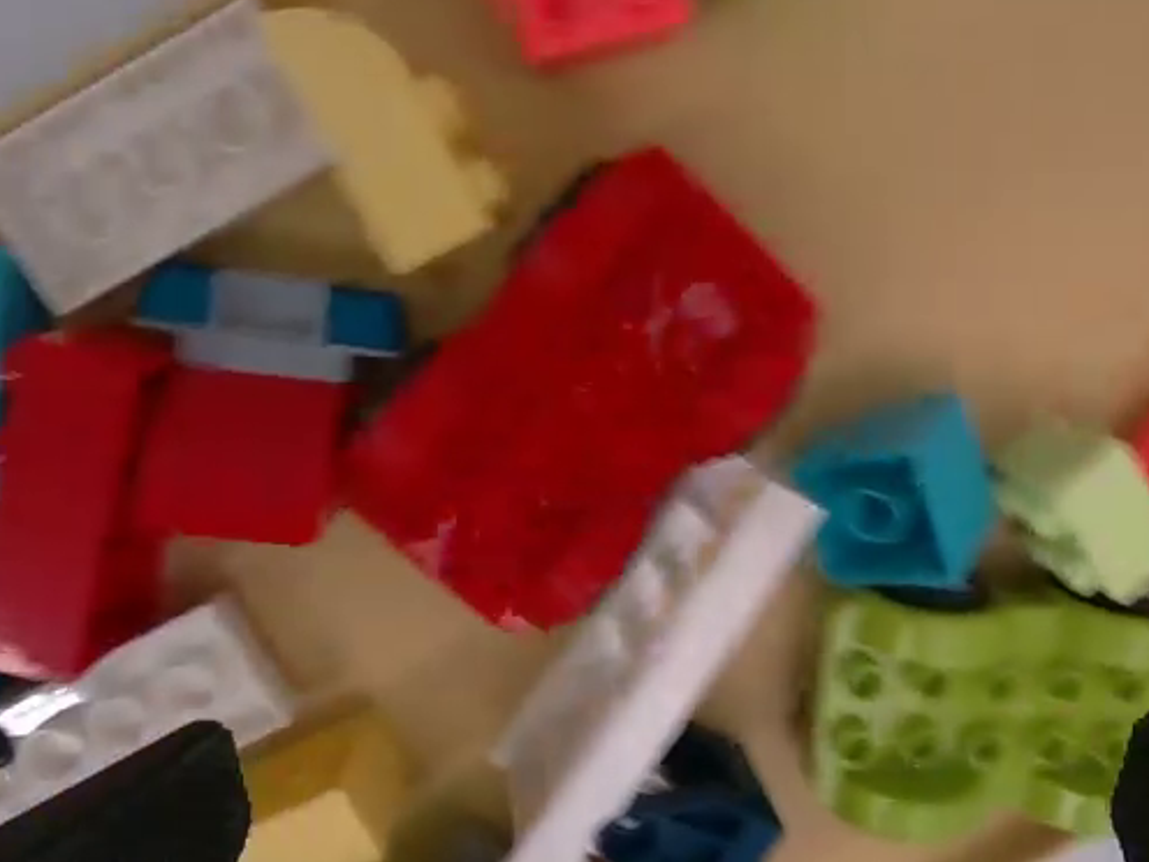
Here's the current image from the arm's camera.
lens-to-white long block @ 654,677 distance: 19 cm
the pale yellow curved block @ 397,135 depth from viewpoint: 16 cm
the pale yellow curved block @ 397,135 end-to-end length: 5 cm
